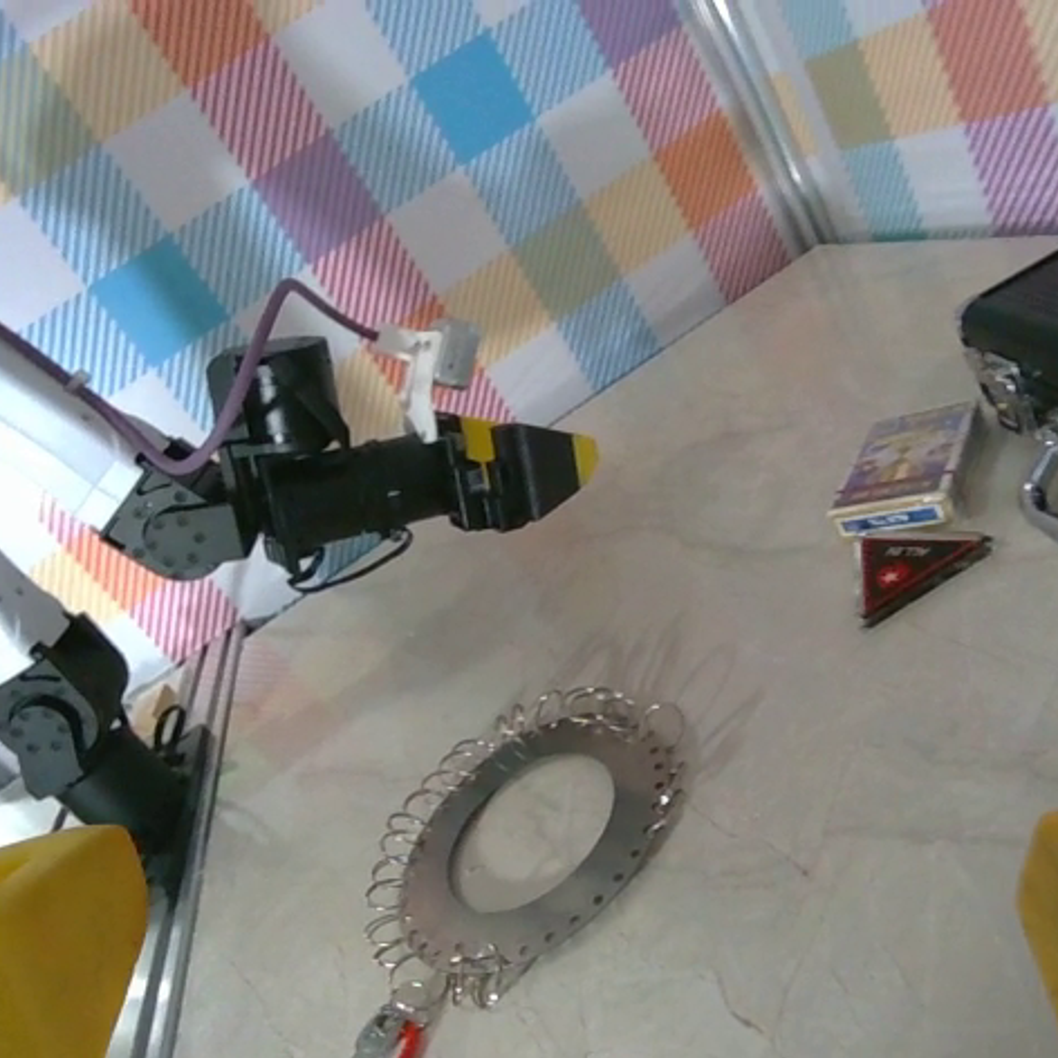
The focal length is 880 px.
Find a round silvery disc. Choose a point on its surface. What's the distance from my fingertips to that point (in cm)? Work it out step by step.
Where the fingertips would meet: at (579, 873), depth ≈ 9.3 cm
Round silvery disc: at (444, 929), depth ≈ 36.9 cm
Ahead = object depth - fingertip depth = 36.9 - 9.3 = 27.6 cm
Right of the fingertips ≈ -5.2 cm
Down from the fingertips ≈ 12.8 cm
Straight-line distance = √(ahead² + right² + down²) = √(27.6² + (-5.2)² + 12.8²) = 30.9 cm
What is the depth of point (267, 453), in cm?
51.4
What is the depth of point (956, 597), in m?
0.372
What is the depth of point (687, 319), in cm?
95.0
